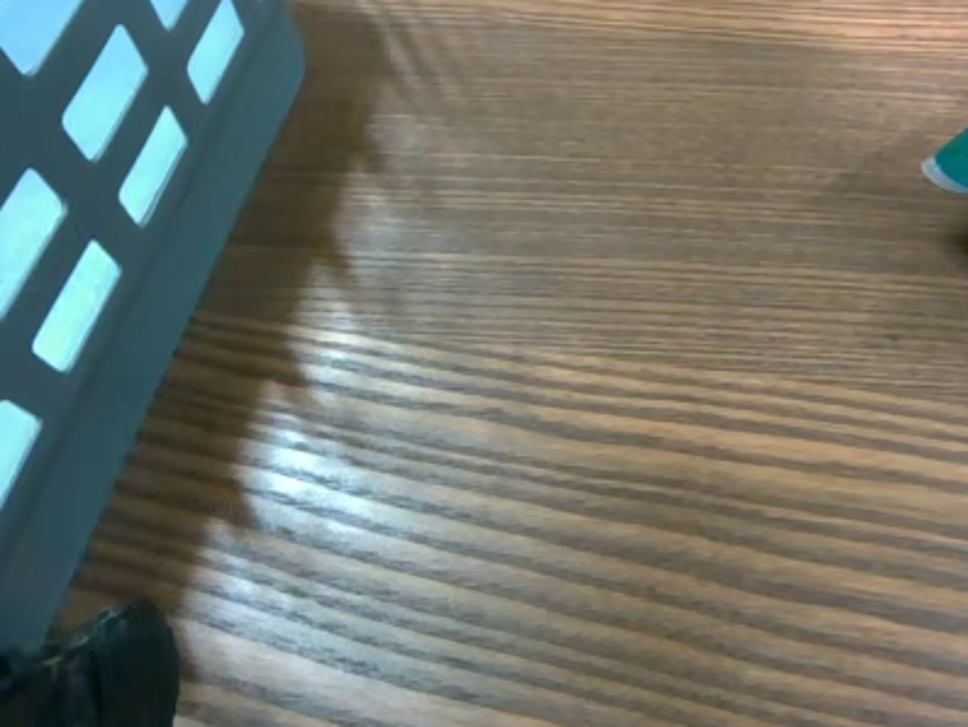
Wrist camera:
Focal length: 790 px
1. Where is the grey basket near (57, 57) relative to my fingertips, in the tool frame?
9.3 cm to the left, 5.9 cm up, 7.8 cm forward
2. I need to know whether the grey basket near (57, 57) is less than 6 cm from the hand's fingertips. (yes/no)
no
